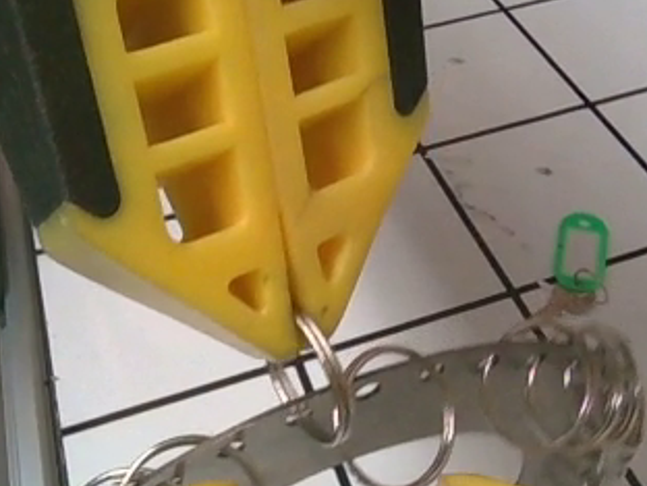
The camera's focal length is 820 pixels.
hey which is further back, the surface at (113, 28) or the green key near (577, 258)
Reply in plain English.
In terms of distance to the camera, between the surface at (113, 28) and the green key near (577, 258) the larger belongs to the green key near (577, 258).
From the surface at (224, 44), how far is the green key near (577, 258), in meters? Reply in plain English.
In the real scene, the surface at (224, 44) and the green key near (577, 258) are separated by 0.307 meters, point to point.
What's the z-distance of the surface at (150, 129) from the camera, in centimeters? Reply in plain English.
The surface at (150, 129) is at a depth of 10.1 centimeters.
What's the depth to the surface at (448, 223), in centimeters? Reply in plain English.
The surface at (448, 223) lies at roughly 39.1 centimeters from the camera.
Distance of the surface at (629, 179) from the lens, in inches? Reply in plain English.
From the lens, the surface at (629, 179) is about 16.0 inches away.
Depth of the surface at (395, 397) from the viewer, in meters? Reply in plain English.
The camera is separated from the surface at (395, 397) by 0.131 meters.
